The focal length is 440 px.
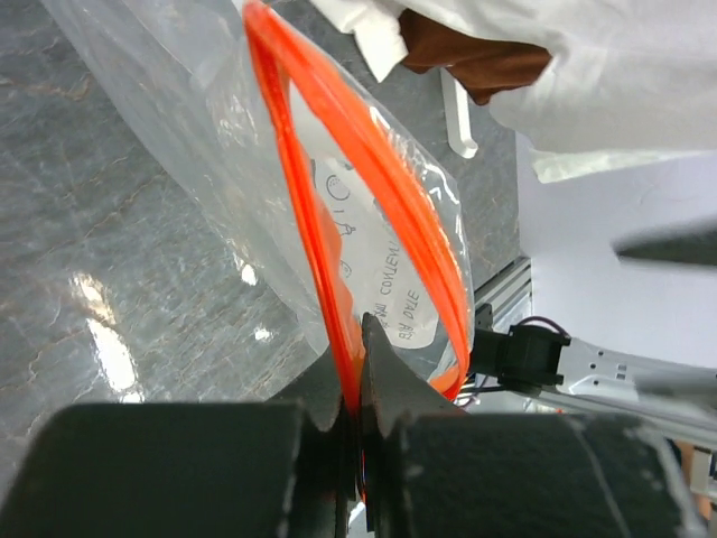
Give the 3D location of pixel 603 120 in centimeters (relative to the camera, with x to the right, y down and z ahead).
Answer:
(16.4, -10.3, 29.9)

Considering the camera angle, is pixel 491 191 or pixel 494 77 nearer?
pixel 494 77

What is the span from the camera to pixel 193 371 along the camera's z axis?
12.41 inches

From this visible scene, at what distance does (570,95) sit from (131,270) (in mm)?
313

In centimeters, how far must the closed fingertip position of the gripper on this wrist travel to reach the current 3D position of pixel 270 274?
22.4

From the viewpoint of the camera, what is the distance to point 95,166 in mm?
255

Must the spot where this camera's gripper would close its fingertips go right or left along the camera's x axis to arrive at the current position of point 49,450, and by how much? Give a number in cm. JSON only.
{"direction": "left", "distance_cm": 2.2}

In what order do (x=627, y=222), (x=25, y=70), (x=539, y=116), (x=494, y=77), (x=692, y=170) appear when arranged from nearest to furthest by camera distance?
(x=25, y=70) < (x=539, y=116) < (x=494, y=77) < (x=692, y=170) < (x=627, y=222)

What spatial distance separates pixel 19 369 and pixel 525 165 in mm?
763

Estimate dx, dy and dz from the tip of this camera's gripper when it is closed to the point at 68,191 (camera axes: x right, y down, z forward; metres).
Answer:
(-0.165, -0.064, 0.096)

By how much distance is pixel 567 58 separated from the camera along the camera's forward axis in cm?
28.3

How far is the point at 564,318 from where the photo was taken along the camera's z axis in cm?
85.9

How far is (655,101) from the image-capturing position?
277 mm

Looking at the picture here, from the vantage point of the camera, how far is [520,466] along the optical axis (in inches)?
1.24

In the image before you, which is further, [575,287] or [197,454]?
[575,287]

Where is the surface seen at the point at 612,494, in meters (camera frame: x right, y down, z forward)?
(0.017, 0.016, 0.030)

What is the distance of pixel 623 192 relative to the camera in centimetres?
72.1

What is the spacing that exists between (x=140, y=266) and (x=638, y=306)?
0.80 m

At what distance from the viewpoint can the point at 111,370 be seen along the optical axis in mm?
271

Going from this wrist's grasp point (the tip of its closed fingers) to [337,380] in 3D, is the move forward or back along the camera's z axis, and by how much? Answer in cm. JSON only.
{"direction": "back", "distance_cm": 5.8}

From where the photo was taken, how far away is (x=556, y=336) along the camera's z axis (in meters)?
0.54

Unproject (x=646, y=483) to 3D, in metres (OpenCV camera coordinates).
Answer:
(0.020, 0.015, 0.031)

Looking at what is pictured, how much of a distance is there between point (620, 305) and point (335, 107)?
33.87 inches

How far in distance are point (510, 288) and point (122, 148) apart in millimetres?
668

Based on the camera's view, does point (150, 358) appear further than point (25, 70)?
Yes

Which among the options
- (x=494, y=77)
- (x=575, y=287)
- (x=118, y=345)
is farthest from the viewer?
(x=575, y=287)

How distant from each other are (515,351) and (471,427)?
55.9 cm
